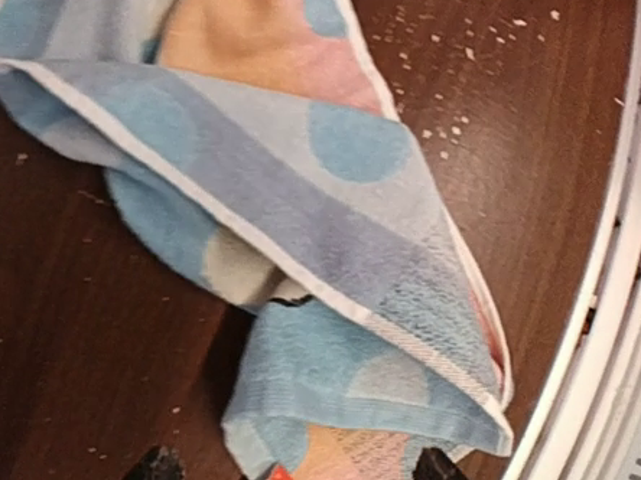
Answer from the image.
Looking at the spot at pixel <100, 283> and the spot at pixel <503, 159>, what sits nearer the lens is the spot at pixel <100, 283>.
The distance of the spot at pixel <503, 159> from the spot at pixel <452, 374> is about 13 cm.
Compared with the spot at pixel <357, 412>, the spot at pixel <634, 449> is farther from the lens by 5 cm.
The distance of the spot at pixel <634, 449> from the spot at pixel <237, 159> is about 29 cm.
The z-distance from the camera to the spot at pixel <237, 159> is 19 cm.
